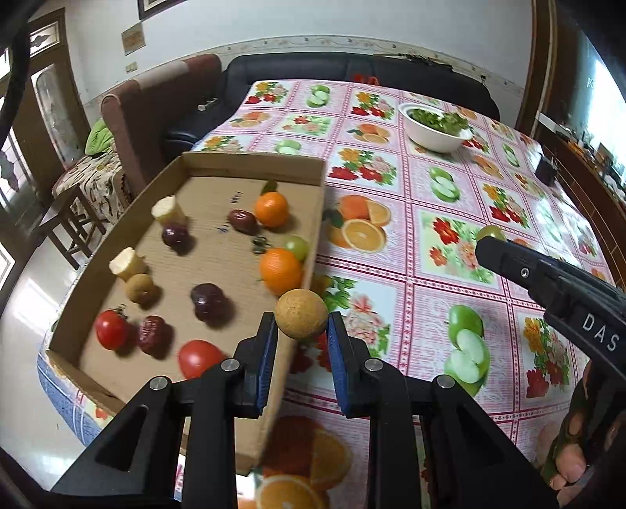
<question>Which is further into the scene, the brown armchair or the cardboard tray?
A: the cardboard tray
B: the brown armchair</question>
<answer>B</answer>
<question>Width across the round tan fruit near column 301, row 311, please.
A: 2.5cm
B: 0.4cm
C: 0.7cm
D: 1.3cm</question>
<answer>A</answer>
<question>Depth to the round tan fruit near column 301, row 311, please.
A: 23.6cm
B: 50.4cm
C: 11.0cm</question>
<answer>C</answer>
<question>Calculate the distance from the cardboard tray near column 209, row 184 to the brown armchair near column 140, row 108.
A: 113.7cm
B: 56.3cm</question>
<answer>A</answer>
